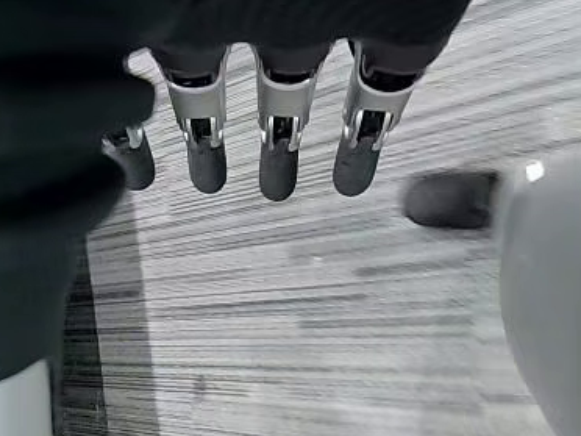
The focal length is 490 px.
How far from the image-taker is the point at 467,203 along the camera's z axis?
0.58 m

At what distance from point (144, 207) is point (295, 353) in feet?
1.19

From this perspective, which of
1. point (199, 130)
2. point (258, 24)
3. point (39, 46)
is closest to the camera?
point (39, 46)

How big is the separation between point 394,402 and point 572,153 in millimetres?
331

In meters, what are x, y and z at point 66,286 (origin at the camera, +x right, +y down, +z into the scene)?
(-0.036, 0.011, 0.075)

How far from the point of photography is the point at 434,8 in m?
0.09

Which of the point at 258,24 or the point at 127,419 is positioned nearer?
the point at 258,24

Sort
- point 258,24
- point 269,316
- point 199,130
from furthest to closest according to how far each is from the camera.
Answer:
point 269,316
point 199,130
point 258,24

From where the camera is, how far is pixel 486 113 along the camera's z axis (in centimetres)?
58.0

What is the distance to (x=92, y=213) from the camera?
73mm

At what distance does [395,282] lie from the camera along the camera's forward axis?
0.61 metres

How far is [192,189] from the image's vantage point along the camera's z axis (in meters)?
0.78

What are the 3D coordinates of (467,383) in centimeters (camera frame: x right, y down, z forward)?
(20.4, 19.2, 57.0)

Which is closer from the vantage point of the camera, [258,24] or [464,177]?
[258,24]

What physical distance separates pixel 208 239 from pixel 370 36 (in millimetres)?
682

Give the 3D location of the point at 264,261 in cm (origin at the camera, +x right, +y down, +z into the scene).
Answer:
(-3.7, 6.3, 70.7)

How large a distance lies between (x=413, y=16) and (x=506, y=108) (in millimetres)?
526

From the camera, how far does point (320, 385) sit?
25.83 inches

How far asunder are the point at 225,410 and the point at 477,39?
58.3cm

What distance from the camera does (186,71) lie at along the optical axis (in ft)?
0.45

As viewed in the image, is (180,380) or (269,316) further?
(180,380)

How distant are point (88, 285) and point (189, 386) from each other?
0.967 ft

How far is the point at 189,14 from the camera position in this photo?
7.9 centimetres
